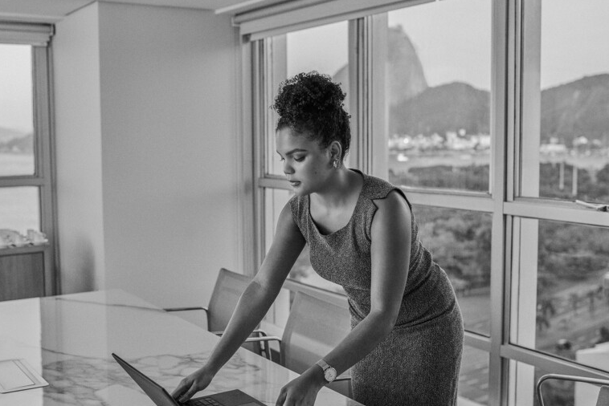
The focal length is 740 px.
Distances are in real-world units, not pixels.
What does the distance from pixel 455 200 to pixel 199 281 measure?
2.11 meters

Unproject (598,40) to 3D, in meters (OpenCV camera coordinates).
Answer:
(1.20, -0.67, 3.08)

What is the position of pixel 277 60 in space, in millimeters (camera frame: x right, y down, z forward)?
(-184, -971, 5044)

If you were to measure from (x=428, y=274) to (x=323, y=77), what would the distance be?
64 centimetres

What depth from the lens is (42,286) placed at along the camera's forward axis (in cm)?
490

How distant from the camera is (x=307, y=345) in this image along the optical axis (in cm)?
267

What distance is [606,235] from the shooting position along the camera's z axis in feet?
10.1

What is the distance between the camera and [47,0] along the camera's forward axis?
14.8ft

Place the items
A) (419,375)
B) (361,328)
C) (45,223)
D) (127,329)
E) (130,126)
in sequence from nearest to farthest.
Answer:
1. (361,328)
2. (419,375)
3. (127,329)
4. (130,126)
5. (45,223)

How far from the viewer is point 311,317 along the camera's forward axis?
2.68m

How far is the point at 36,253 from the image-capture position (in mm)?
4902

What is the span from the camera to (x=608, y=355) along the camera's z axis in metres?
3.08

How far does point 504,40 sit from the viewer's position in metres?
3.34

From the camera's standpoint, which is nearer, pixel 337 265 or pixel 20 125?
pixel 337 265

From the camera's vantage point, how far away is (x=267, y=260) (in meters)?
2.13

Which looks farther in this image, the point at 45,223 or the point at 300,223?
the point at 45,223

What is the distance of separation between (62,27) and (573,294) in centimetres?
383

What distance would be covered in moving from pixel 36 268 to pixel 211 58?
1847mm

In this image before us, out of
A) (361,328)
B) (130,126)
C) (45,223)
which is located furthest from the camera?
(45,223)

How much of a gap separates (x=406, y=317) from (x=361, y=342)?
1.29 ft

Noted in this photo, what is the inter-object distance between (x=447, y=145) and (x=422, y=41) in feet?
1.93

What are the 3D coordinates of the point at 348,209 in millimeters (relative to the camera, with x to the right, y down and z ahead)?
(116, 18, 1976)
